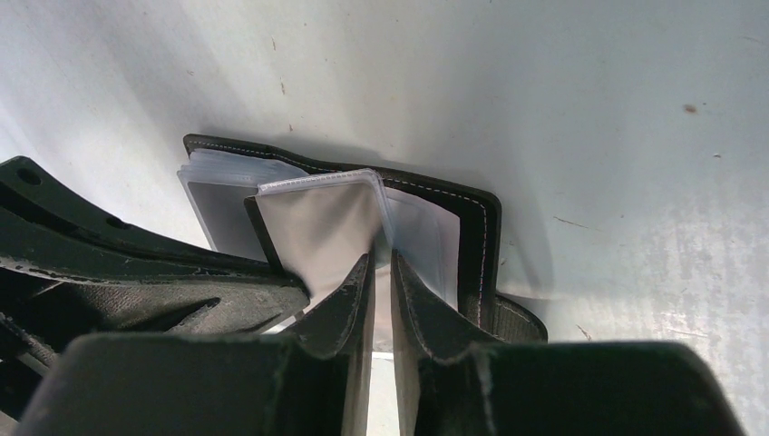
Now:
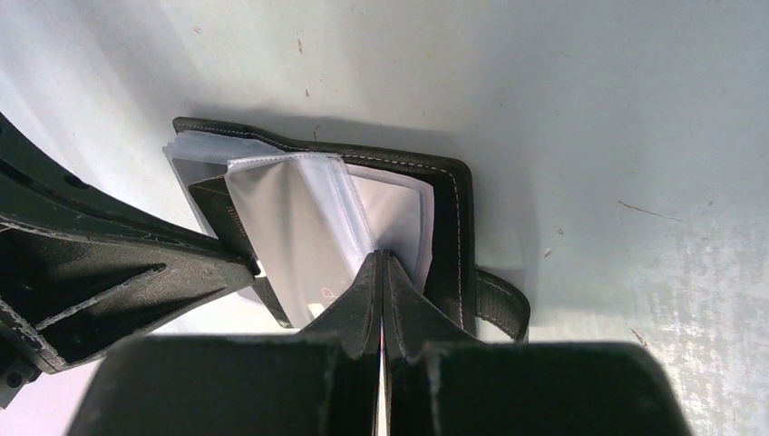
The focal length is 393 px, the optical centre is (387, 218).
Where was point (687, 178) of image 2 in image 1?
[602, 196]
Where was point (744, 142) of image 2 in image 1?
[638, 167]
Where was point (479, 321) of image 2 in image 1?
hidden
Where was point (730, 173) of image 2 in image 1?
[632, 191]
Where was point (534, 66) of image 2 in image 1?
[476, 108]
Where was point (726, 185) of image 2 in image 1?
[631, 201]
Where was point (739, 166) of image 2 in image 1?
[637, 186]
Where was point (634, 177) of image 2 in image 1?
[562, 196]
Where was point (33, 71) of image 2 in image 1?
[32, 106]
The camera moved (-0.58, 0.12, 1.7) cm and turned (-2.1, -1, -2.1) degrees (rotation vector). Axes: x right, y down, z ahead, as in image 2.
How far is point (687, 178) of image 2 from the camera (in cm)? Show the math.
Same point in image 1: (602, 196)
Lens distortion: small
Without the rotation = (602, 196) rotated by (2.1, 1, 2.1) degrees = (612, 189)
Disparity in x = 612 - 687 = -75 px
Pixels from centre = 612 - 387 = 225 px
Depth = (focal length × move right - pixels from centre × move ahead) / disparity = (393 × (-0.58) - 225 × 1.7) / (-75) = (-227.94 - 382.5) / (-75) = -610.44 / (-75) = 8.1 cm
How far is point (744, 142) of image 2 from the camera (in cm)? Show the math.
Same point in image 1: (638, 167)
Lens distortion: small
Without the rotation = (638, 167) rotated by (2.1, 1, 2.1) degrees = (651, 161)
Disparity in x = 651 - 744 = -93 px
Pixels from centre = 651 - 387 = 264 px
Depth = (focal length × move right - pixels from centre × move ahead) / disparity = (393 × (-0.58) - 264 × 1.7) / (-93) = (-227.94 - 448.8) / (-93) = -676.74 / (-93) = 7.3 cm
